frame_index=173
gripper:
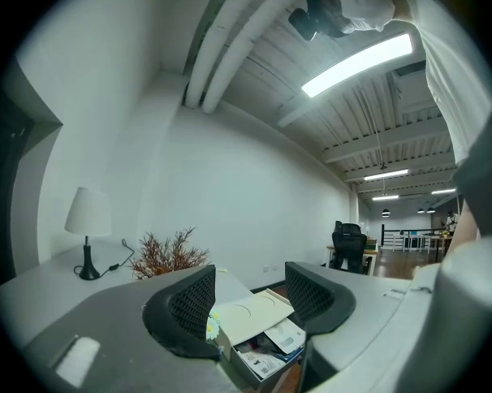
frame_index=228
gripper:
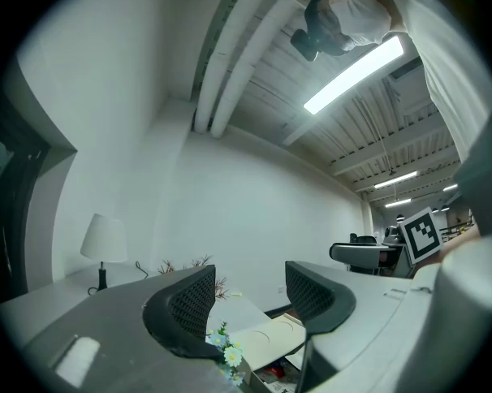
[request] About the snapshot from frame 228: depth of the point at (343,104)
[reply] 127 centimetres.
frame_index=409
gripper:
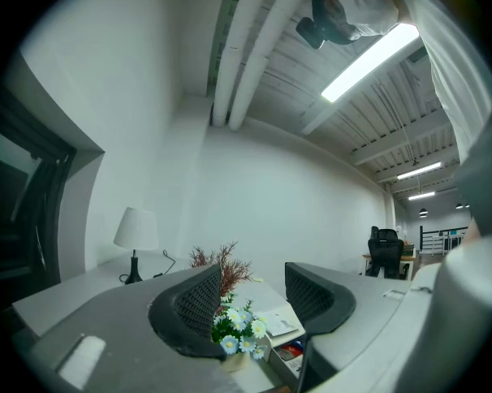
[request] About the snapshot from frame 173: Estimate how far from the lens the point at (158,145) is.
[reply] 91 centimetres.
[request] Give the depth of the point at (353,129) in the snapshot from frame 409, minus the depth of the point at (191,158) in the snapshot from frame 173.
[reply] 41 centimetres.
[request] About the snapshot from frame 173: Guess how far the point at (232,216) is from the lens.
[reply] 142 centimetres.
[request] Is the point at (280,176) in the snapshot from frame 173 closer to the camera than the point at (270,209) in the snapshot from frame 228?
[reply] No.
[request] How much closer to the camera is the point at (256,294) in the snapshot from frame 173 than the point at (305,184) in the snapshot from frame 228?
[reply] 173 centimetres.
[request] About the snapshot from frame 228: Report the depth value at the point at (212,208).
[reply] 131 centimetres.
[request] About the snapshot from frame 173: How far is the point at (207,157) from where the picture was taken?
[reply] 133 centimetres.
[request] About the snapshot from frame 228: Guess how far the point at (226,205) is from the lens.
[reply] 139 centimetres.
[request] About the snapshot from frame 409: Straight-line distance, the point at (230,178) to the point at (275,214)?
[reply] 71 centimetres.
